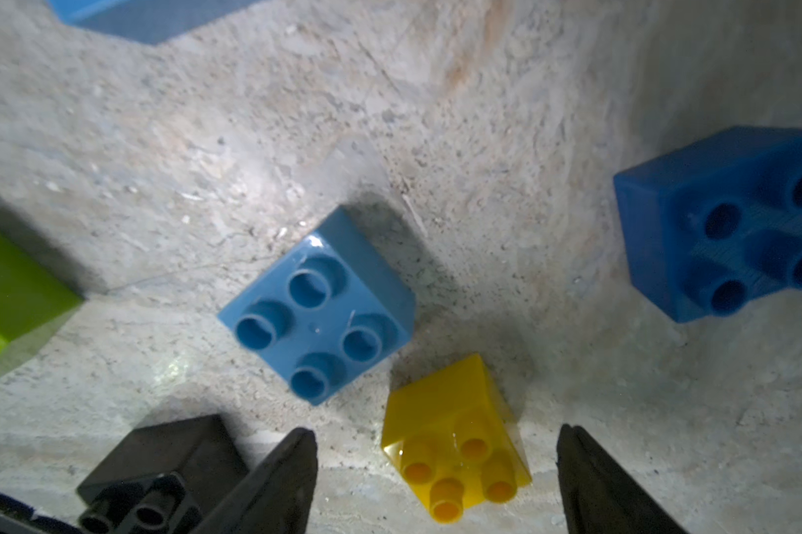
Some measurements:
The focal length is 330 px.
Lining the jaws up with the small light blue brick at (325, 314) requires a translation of 2.4 cm left and 4.4 cm up.
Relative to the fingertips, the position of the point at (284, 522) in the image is lower.
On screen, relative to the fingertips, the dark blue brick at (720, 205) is higher.
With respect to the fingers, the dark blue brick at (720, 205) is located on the right.
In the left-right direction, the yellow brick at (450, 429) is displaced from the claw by 0.4 cm right.
